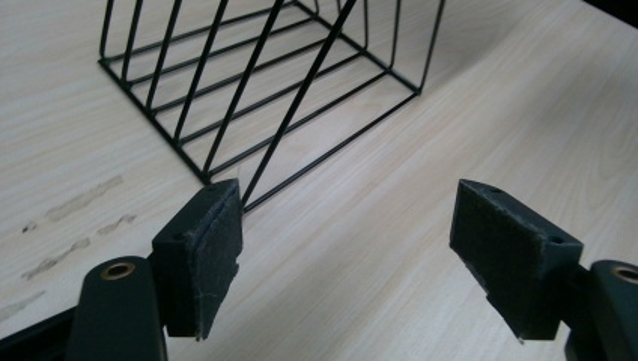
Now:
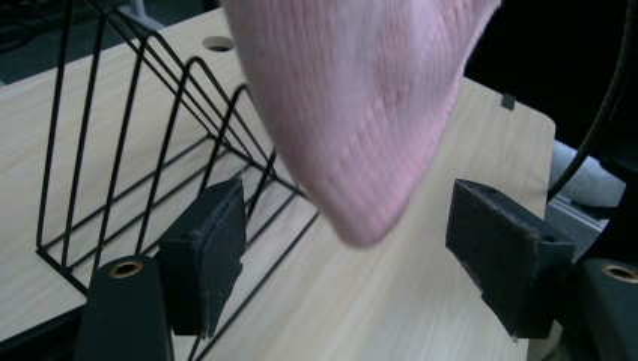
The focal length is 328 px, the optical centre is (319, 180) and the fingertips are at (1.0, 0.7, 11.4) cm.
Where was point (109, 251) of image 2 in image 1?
[165, 84]
